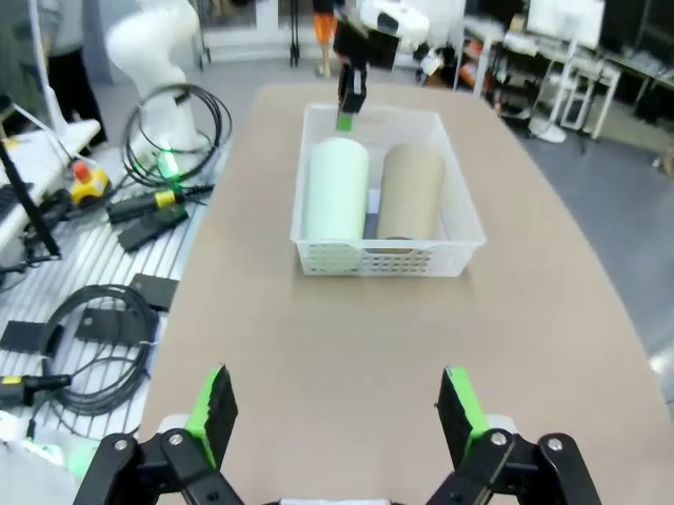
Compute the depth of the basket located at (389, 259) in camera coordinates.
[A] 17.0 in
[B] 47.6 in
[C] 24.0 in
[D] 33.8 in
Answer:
[A]
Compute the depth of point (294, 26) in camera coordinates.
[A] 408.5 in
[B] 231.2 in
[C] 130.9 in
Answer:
[C]
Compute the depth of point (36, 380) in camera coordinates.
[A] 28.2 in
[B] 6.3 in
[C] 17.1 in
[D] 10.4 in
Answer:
[C]
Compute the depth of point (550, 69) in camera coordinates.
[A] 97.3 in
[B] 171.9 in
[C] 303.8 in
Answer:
[A]
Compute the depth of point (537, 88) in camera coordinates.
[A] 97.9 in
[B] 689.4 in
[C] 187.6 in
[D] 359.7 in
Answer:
[A]
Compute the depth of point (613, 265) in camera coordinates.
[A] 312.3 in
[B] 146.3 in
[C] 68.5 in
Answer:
[C]
